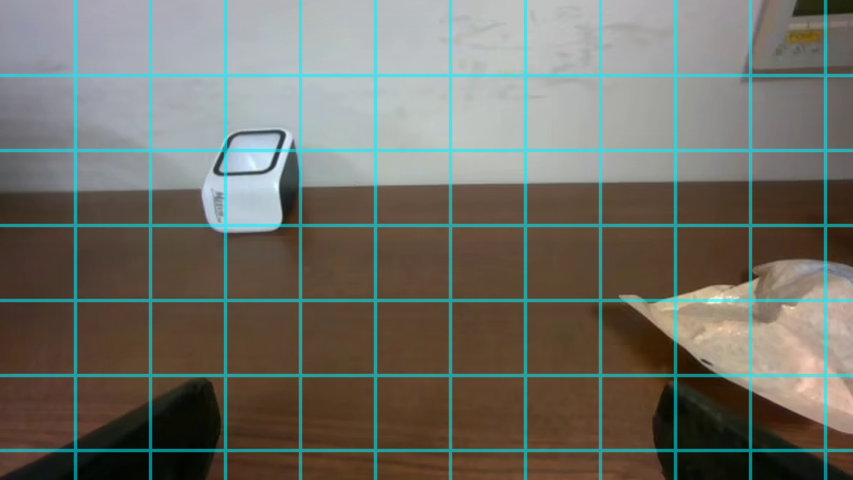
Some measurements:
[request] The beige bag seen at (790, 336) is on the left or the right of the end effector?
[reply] right
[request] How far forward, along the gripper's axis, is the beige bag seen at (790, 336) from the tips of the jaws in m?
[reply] 0.170 metres
